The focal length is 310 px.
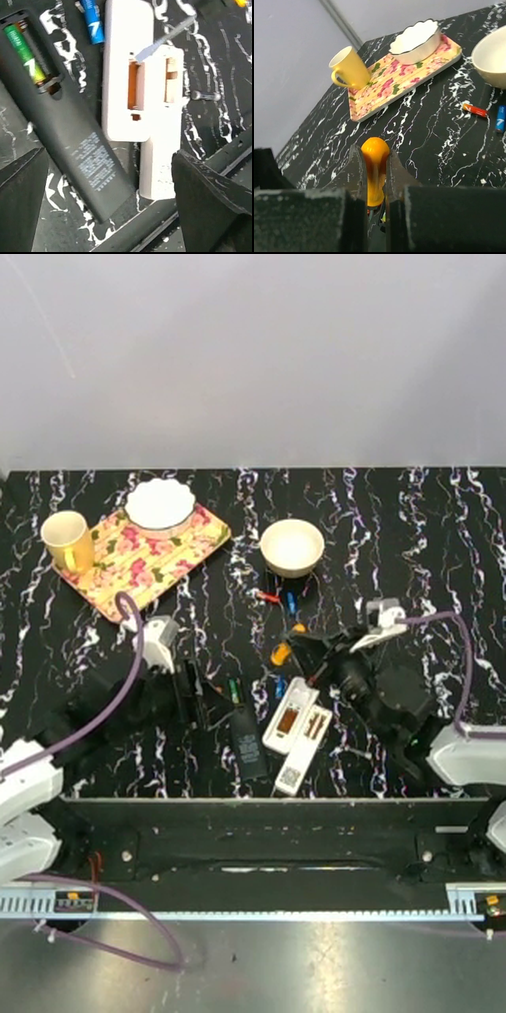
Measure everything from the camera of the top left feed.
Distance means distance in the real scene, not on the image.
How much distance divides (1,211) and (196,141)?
293 mm

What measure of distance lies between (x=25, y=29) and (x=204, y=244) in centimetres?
18.0

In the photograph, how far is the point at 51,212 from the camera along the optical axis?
0.795 ft

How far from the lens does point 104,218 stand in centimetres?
25.6

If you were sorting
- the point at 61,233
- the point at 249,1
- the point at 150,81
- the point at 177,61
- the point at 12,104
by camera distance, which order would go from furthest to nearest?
the point at 249,1 > the point at 177,61 > the point at 150,81 > the point at 61,233 > the point at 12,104

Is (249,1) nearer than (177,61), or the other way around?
(177,61)

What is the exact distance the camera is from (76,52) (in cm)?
25.5

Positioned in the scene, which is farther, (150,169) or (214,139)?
(214,139)

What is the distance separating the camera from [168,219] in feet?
1.114

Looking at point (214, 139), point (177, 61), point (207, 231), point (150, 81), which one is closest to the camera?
point (207, 231)

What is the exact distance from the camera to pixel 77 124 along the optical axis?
0.237 metres

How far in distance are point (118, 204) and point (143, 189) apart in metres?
0.035

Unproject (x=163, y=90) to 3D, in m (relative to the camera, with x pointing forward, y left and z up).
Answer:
(0.295, -0.036, 0.035)

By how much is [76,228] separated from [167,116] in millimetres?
132

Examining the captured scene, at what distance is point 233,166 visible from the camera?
423 mm

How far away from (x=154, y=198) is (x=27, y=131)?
13.1 cm

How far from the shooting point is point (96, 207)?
25.2 centimetres

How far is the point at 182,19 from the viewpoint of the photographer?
13.34 inches

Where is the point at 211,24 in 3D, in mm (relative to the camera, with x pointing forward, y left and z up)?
(372, -104, 124)

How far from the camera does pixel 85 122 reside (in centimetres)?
24.1

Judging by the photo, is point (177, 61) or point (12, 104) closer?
point (12, 104)

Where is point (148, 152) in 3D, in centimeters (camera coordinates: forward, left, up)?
(28.6, -2.1, -2.5)

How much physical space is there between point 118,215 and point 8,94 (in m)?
0.147
